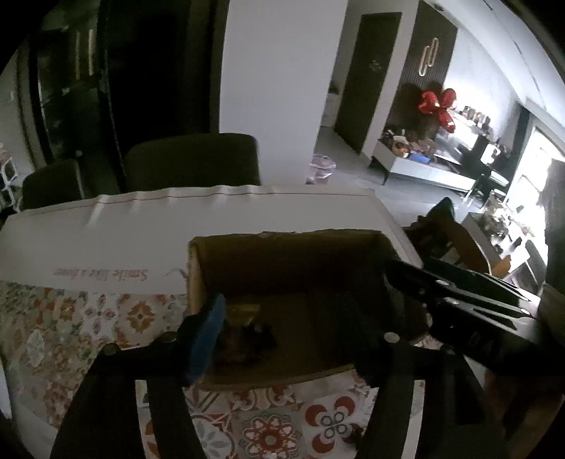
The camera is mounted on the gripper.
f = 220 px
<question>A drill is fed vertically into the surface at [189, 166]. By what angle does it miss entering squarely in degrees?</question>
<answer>64°.</answer>
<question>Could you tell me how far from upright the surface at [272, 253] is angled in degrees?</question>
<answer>1°.</answer>
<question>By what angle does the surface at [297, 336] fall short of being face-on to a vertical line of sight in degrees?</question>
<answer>4°.</answer>
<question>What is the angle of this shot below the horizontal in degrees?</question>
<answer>45°.</answer>
